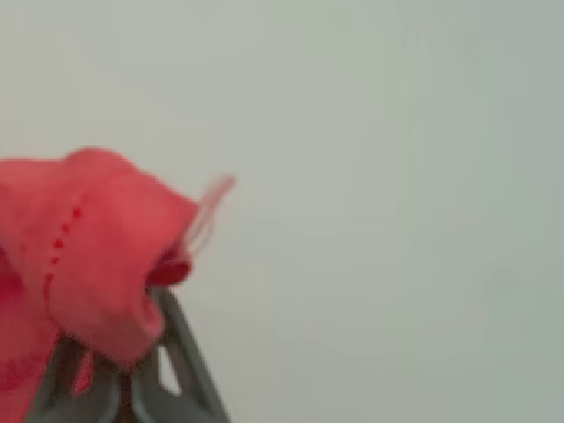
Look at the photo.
### distance camera the surface at (273,290)
Tell me briefly.
Depth: 0.291 m.

### What depth would a depth sensor at the camera report for the surface at (497,352)? Tell me briefly.
Approximately 0.292 m.

### What is the depth value of the surface at (409,257)? Tell me briefly.
0.287 m from the camera.

### Work out how far the surface at (148,96) is from the camera's viewpoint. Tell me briefly.
0.275 m, roughly.

### Give me the depth of the surface at (363,400). Tell me briefly.
Somewhere near 0.297 m.

### Estimate how far the surface at (148,96) lies from the surface at (273,290) in the physical scene. Tell me briefly.
roughly 0.092 m

